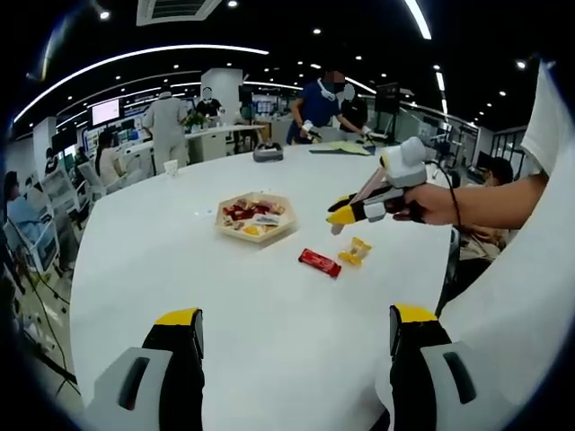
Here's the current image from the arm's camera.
<question>dist the surface at (x=407, y=124) to the surface at (x=206, y=130)?</question>
<answer>5.51 m</answer>
<question>From this vantage point, how far off is the surface at (x=197, y=85)?</question>
<answer>Maybe 4.32 m.</answer>
<question>Give the 3D distance separating the surface at (x=176, y=136) and the surface at (x=222, y=99).</question>
<answer>Roughly 3.81 m in a straight line.</answer>
<question>Can you tell how far the surface at (x=222, y=99) is from the camera?</question>
<answer>It's about 4.45 m away.</answer>
<question>Where along the depth axis is the surface at (x=407, y=124), counting from the camera?</question>
<answer>Approximately 4.54 m.</answer>
<question>I want the one farther from the camera, the surface at (x=334, y=172) or the surface at (x=296, y=367).</question>
<answer>The surface at (x=334, y=172) is farther.</answer>
<question>what is distance between the surface at (x=296, y=367) and the surface at (x=197, y=85)</question>
<answer>About 6.78 m, straight-line.</answer>
